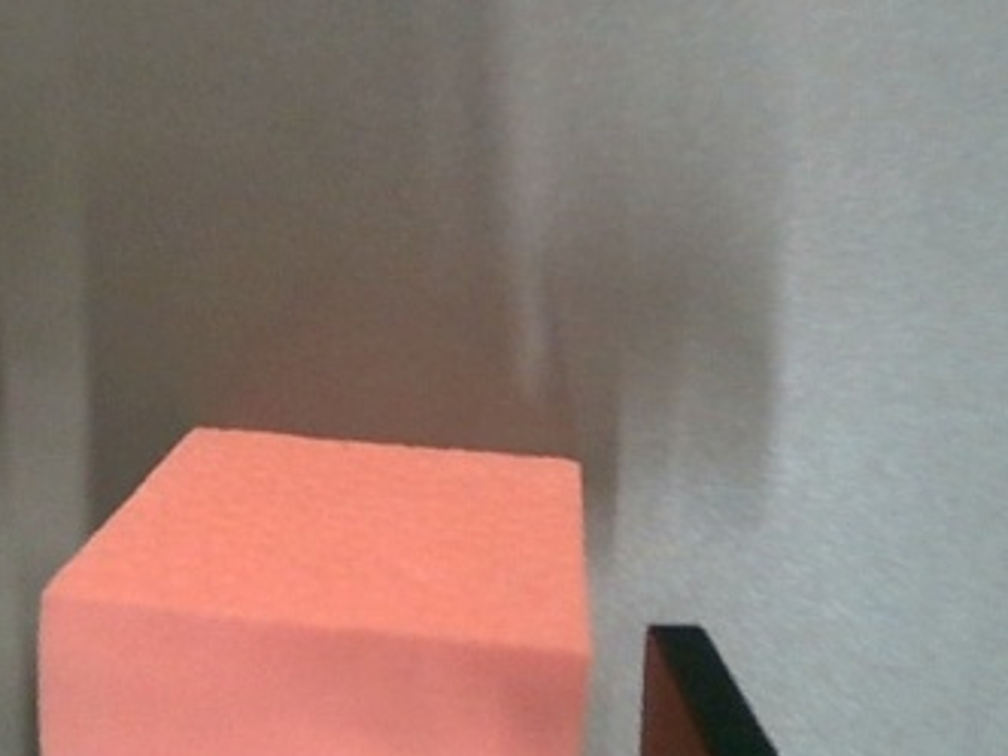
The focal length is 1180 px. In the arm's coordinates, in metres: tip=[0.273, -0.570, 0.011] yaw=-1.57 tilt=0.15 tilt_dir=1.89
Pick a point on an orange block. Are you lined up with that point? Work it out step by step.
Orange block: at (314, 651)
Spot straight below the gripper: (300, 685)
Offset right in the image ≈ 0.011 m
Offset up in the image ≈ 0.027 m
Image right, in the arm's axes = (cos(yaw), sin(yaw)) = (cos(-1.57), sin(-1.57)) = (0.001, -1.000)
Image up, in the arm's axes = (-sin(yaw), cos(yaw)) = (1.000, 0.001)
Move = offset right · image right + offset up · image up = 0.011 · (0.001, -1.000) + 0.027 · (1.000, 0.001) = (0.027, -0.011) m
Goal = tip + move = (0.273, -0.570) + (0.027, -0.011) = (0.300, -0.581) m
Length of the move = √(0.027² + (-0.011)²) = 0.029 m
Lined up (within 0.02 m)? 0.029 ≥ 0.02, so no
